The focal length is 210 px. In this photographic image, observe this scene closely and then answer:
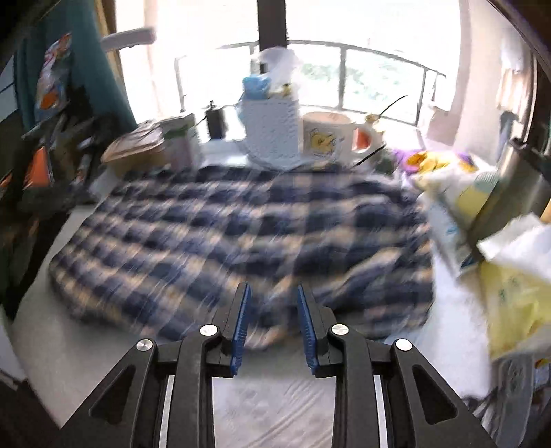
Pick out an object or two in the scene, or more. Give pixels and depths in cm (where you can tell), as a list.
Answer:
- curved railing (342,77): 133.8 cm
- dark vertical post (271,24)
- large window (344,51)
- teal curtain (75,69)

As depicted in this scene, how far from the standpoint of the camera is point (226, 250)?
0.198 m

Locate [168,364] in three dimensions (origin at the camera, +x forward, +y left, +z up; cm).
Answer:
(6.1, 3.9, -4.7)

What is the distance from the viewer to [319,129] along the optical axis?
0.303m

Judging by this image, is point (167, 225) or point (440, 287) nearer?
point (440, 287)

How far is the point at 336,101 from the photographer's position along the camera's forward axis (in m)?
1.528

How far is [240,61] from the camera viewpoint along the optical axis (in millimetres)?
1374

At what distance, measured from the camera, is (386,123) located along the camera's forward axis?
148.7 centimetres

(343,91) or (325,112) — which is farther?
(343,91)

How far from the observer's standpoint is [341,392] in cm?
5.0

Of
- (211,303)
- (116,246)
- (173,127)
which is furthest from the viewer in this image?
(173,127)

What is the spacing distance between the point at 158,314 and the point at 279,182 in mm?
190

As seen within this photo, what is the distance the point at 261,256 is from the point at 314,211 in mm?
68

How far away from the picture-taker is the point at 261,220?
8.53 inches

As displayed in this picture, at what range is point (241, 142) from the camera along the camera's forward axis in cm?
39.4

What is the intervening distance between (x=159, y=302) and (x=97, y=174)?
1.577 ft

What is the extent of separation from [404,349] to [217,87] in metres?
2.167

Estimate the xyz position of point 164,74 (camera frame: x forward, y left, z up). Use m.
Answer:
(1.369, 1.022, 1.524)
